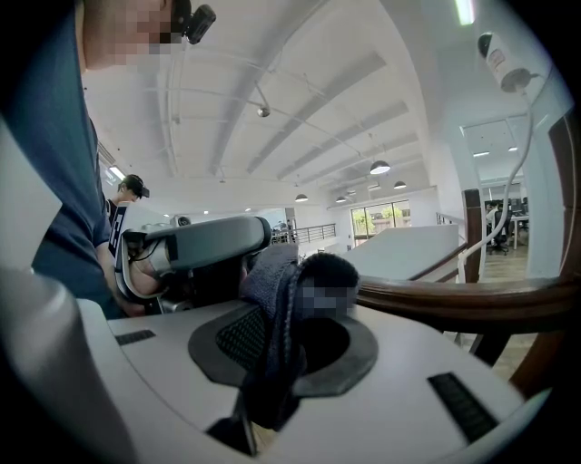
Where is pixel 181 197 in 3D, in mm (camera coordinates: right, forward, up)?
(-3772, 4066, 1151)

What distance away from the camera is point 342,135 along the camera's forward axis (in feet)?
10.657

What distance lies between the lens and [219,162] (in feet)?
12.043

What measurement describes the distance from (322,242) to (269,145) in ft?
17.486

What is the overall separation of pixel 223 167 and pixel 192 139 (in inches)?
60.35

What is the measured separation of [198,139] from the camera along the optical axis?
2636 mm

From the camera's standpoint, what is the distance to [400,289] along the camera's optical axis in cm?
20.5

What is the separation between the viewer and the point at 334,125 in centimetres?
291.8

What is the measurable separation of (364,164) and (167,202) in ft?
23.965

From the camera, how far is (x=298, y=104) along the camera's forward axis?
2.287m

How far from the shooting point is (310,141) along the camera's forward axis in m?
3.585

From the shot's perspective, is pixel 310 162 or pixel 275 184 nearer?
pixel 310 162

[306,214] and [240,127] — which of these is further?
[306,214]

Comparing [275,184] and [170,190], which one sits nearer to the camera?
[170,190]

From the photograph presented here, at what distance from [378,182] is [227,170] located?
20.035 ft

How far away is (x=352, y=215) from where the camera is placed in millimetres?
6561

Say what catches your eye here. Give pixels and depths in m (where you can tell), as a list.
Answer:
- cloth (277, 291): 0.084 m
- handrail (463, 304)

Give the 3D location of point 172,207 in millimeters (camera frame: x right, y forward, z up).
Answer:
(-4070, 3993, 801)
